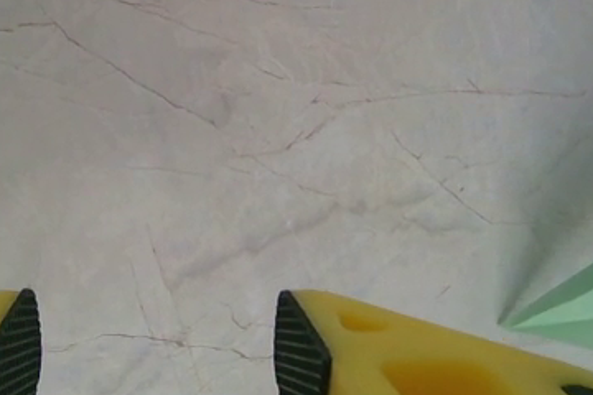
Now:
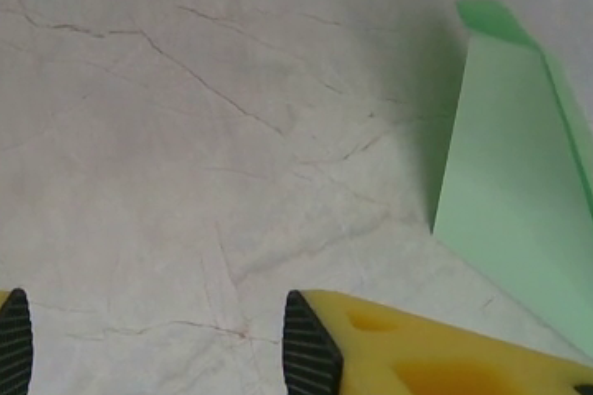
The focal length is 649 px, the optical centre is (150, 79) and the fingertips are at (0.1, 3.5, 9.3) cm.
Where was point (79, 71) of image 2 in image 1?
out of view
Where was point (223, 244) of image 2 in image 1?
[155, 248]
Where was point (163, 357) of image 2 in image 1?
[94, 373]
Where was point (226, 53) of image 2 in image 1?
[151, 42]
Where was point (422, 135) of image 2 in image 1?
[370, 119]
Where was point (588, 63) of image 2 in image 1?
[546, 32]
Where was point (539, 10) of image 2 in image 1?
out of view
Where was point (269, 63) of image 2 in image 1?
[200, 50]
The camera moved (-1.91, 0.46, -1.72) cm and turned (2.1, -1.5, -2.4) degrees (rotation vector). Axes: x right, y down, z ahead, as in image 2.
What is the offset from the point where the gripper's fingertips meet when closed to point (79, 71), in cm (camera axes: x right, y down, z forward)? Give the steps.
Same point in image 1: out of view, so can't triangulate
Depth by eye ≈ 19.6 cm
Right of the camera = (x - centre x) × depth / focal length = (79 - 150) × 19.6 / 649 = -2.1 cm
Down from the camera = (y - centre y) × depth / focal length = (71 - 79) × 19.6 / 649 = -0.2 cm
From the fingertips = (right, down, depth) - fingertips = (-2.1, -0.2, 19.6) - (0.1, 3.5, 9.3) = (-2.2, -3.7, 10.3) cm
Between the fingers? no
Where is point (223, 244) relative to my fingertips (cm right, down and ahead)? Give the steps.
Same point in image 1: (155, 248)
Lens distortion: small
With the camera's turn undone = (155, 248) rotated by (-2.1, 1.5, 2.4) degrees = (164, 274)
Parallax in x = 164 - 223 = -59 px
Pixels from centre = 164 - 150 = 14 px
Depth = (focal length × move right - pixels from centre × move ahead) / parallax = (649 × (-1.91) - 14 × (-1.72)) / (-59) = (-1239.59 - (-24.08)) / (-59) = -1215.51 / (-59) = 20.6 cm
Right of the camera = (x - centre x) × depth / focal length = (223 - 150) × 20.6 / 649 = 2.3 cm
Down from the camera = (y - centre y) × depth / focal length = (244 - 79) × 20.6 / 649 = 5.2 cm
From the fingertips = (right, down, depth) - fingertips = (2.3, 5.2, 20.6) - (0.1, 3.5, 9.3) = (2.2, 1.7, 11.3) cm
Between the fingers? no
